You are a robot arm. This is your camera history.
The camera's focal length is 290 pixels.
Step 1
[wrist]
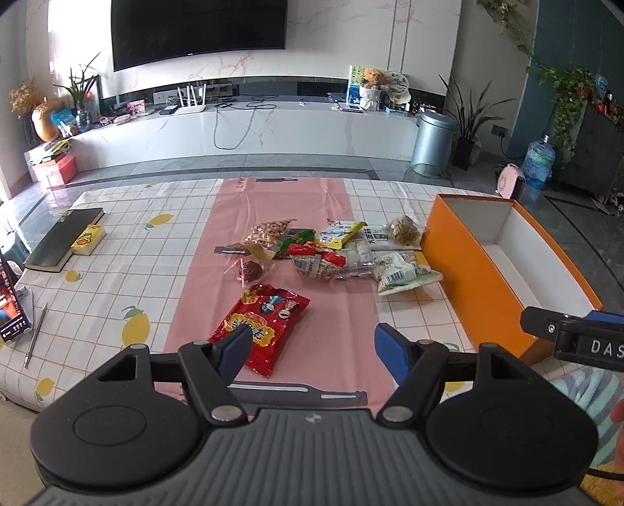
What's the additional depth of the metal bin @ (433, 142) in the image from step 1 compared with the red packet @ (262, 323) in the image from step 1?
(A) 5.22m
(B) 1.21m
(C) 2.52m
B
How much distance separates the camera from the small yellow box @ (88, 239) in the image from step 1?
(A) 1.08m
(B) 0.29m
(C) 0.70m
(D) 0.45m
D
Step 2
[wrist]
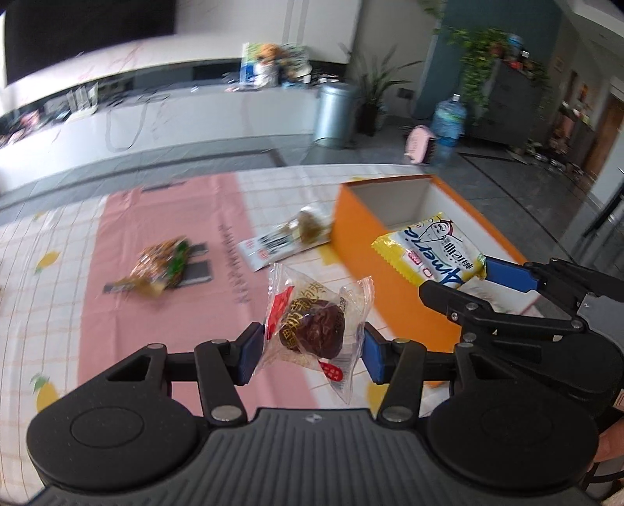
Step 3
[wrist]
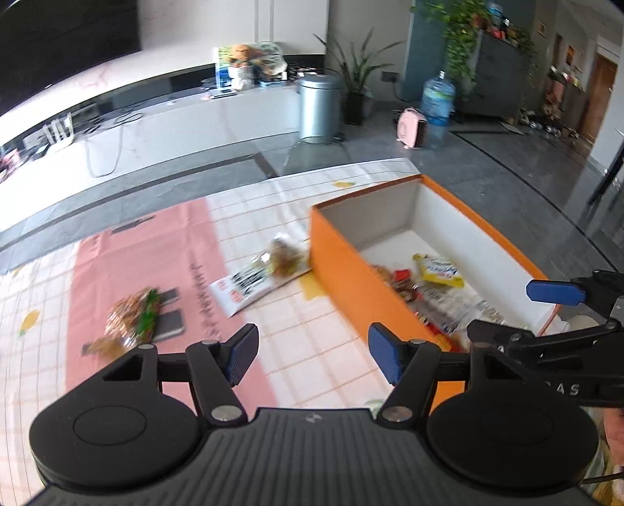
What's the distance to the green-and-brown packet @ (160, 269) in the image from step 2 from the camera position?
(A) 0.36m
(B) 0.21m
A
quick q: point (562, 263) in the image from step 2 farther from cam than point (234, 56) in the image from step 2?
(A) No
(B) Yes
A
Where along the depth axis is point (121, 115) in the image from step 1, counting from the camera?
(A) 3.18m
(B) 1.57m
B
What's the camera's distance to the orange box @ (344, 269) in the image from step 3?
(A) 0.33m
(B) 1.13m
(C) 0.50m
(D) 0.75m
A
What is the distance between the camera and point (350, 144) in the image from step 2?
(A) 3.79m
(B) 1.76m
B
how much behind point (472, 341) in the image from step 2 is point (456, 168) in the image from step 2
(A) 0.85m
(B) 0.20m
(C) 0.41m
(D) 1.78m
D
